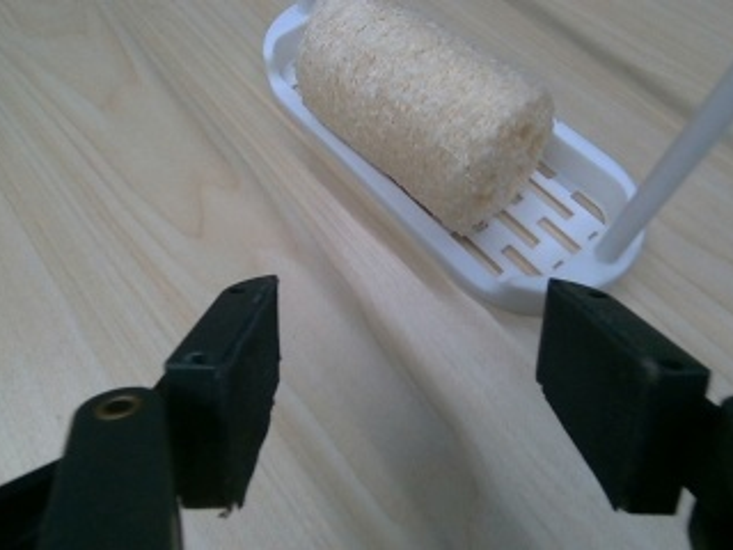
i need the depth for the white slotted tray at x=564, y=207 Measured from the camera, the white slotted tray at x=564, y=207 is 7.0 inches away.
Which is closer to the camera if you compare point x=131, y=143 and point x=541, y=122? In the depth comparison of point x=131, y=143 and point x=541, y=122, the closer one is point x=541, y=122.
Measure how far point x=131, y=143 and the white slotted tray at x=564, y=207 are from each other. As the crow flies, point x=131, y=143 to the white slotted tray at x=564, y=207 is 6.6 inches.
